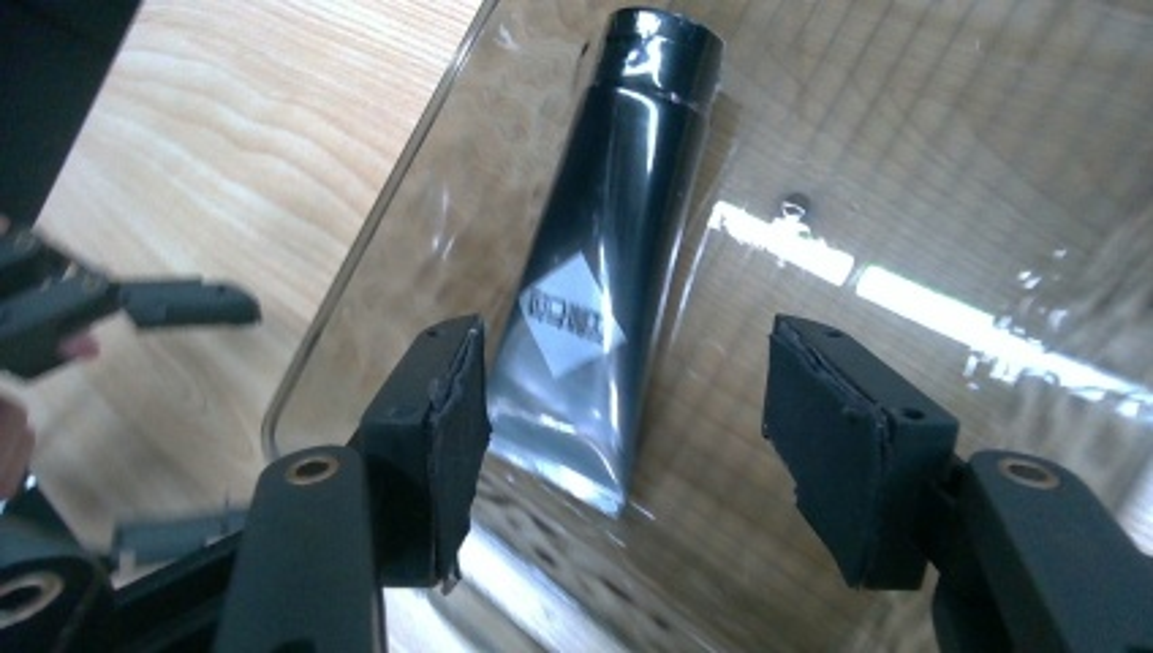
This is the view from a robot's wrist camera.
check: width of the silver diamond label < 1.8 in? Answer yes or no. Yes
Depth reading at the silver diamond label? Measure in inches. A rough figure will do. 7 in
How far away from the viewer does the tube sit? Measure in inches. A rough figure will do. 7 in
